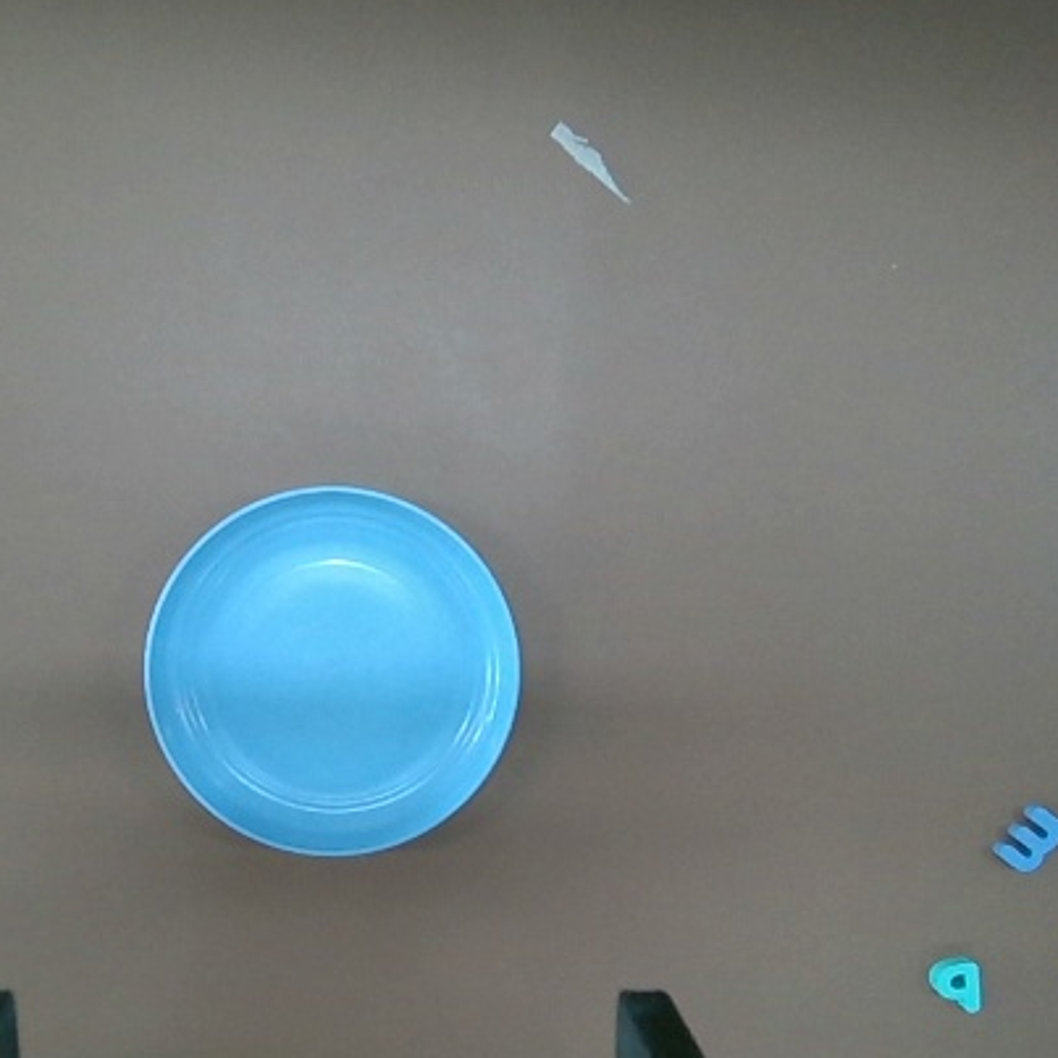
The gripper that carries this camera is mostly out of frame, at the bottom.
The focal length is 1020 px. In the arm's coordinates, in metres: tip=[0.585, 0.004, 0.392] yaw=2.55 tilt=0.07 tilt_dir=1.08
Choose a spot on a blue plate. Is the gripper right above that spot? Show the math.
Blue plate: at (332, 670)
Where the gripper would land: (359, 633)
Error right in the picture ≈ -0.015 m
Error up in the picture ≈ -0.020 m
Picture right, in the arm's axes = (cos(yaw), sin(yaw)) = (cos(2.55), sin(2.55)) = (-0.830, 0.558)
Picture up, in the arm's axes = (-sin(yaw), cos(yaw)) = (-0.558, -0.830)
Move = error right × picture right + error up × picture up = -0.015 × (-0.830, 0.558) + (-0.020) × (-0.558, -0.830) = (0.024, 0.008) m
Target = tip + move = (0.585, 0.004) + (0.024, 0.008) = (0.609, 0.012) m
Distance to move = √(0.024² + 0.008²) = 0.025 m
Lined up (within 0.02 m)? 0.025 ≥ 0.02, so no
